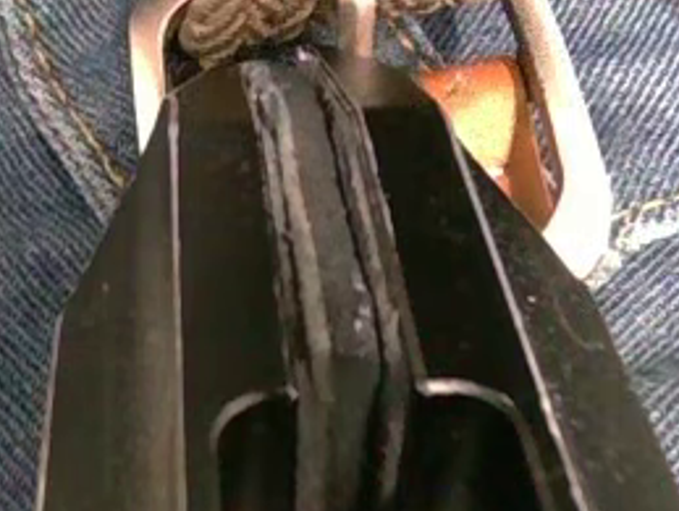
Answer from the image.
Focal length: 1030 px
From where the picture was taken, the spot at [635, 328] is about 11 cm away.
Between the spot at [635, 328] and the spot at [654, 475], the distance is 5 cm.
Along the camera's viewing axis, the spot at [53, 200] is 10 cm out.
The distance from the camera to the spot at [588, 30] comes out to 12 cm.
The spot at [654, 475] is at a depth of 6 cm.
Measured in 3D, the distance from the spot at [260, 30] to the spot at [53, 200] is 3 cm.
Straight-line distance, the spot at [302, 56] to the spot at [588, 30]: 4 cm.
